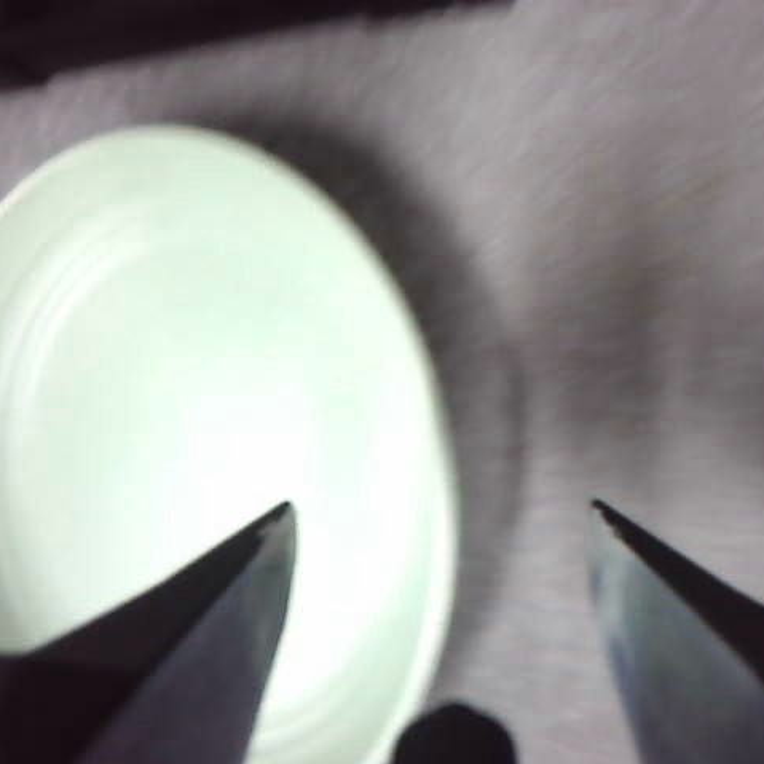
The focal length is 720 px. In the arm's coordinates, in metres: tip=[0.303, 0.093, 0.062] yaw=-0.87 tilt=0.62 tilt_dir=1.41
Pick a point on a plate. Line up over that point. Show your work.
Plate: pixel (173, 350)
Where the gripper would land: (535, 498)
Error right in the picture ~ -0.126 m
Error up in the picture ~ 0.043 m
Picture right, in the arm's axes = (cos(yaw), sin(yaw)) = (cos(-0.87), sin(-0.87)) = (0.645, -0.764)
Picture up, in the arm's axes = (-sin(yaw), cos(yaw)) = (0.764, 0.645)
Move = error right * picture right + error up * picture up = -0.126 * (0.645, -0.764) + 0.043 * (0.764, 0.645) = (-0.048, 0.124) m
Goal = tip + move = (0.303, 0.093) + (-0.048, 0.124) = (0.255, 0.217) m
Length of the move = sqrt((-0.048)**2 + 0.124**2) = 0.133 m
Lined up before the move (within 0.02 m)? 0.133 >= 0.02, so no
